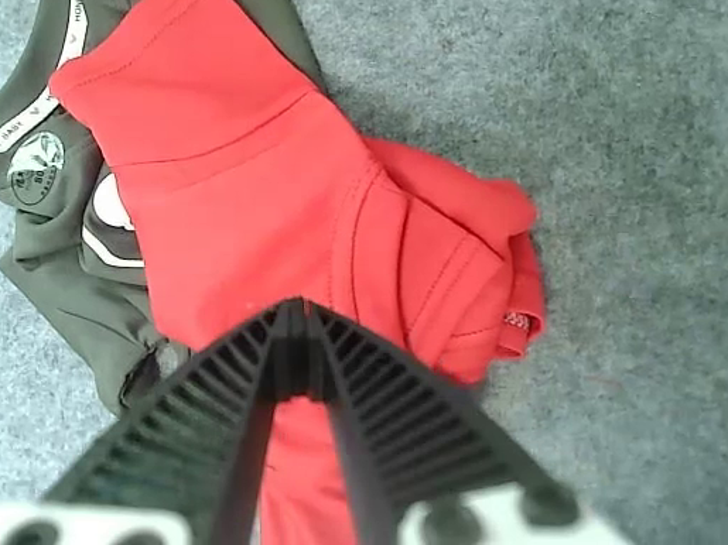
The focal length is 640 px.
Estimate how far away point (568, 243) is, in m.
0.279
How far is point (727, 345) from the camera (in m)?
0.267
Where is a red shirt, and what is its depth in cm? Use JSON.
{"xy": [256, 195], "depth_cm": 25.2}
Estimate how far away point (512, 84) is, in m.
0.288
